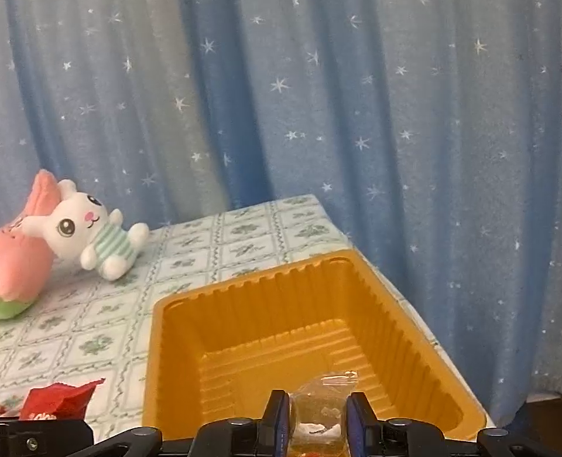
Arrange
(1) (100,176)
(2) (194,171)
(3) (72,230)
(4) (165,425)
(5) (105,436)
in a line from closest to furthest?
(4) (165,425), (5) (105,436), (3) (72,230), (2) (194,171), (1) (100,176)

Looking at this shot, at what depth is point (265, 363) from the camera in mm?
403

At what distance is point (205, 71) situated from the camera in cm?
81.0

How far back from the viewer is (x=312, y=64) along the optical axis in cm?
76.0

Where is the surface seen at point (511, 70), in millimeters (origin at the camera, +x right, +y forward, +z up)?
(394, 667, 295)

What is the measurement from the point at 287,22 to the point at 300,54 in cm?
6.5

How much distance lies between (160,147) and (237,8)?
1.005ft

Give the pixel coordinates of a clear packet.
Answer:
(318,419)

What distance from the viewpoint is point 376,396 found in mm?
332

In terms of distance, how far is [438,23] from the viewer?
698 mm

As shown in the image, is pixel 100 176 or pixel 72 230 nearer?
pixel 72 230

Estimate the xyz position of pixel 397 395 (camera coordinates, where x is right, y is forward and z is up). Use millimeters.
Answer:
(89, 313, -127)

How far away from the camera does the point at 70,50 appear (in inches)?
31.51

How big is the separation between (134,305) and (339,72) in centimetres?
55.2

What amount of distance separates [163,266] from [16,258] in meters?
0.231

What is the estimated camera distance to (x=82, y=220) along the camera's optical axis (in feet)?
2.025

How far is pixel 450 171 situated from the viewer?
81.2 centimetres

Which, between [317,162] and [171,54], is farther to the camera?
[317,162]
